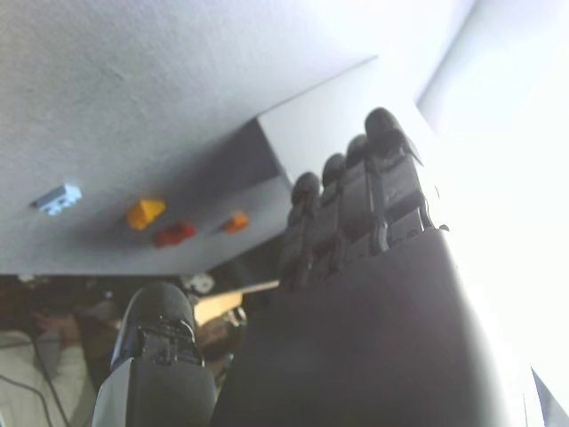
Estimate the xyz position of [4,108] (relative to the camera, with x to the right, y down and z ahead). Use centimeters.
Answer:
(-17.6, -7.0, 16.6)

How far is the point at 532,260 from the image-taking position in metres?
0.451

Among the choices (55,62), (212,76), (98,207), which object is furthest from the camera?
(98,207)

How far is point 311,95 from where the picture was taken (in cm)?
29.1

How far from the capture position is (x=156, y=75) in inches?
7.72

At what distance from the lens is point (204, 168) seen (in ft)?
1.107

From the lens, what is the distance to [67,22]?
142 mm

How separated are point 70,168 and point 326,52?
23.6cm

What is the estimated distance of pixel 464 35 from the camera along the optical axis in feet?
1.089

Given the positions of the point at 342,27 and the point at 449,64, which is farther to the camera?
the point at 449,64

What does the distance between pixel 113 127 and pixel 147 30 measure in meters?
0.086

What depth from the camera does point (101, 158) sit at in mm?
244

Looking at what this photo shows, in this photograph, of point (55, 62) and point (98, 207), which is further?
point (98, 207)

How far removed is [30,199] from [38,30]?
167mm

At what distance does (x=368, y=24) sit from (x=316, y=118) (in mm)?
88

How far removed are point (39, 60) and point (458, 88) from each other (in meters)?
0.429

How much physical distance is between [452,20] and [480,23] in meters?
0.033

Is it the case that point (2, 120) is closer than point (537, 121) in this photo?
Yes

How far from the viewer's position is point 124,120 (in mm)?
219

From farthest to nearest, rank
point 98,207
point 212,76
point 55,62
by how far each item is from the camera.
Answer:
1. point 98,207
2. point 212,76
3. point 55,62

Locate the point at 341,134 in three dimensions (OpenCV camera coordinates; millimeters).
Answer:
(36, -89, 282)

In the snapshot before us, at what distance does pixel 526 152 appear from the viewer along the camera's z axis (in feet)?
1.185

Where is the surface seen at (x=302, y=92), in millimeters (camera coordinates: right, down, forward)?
(-2, -134, 291)
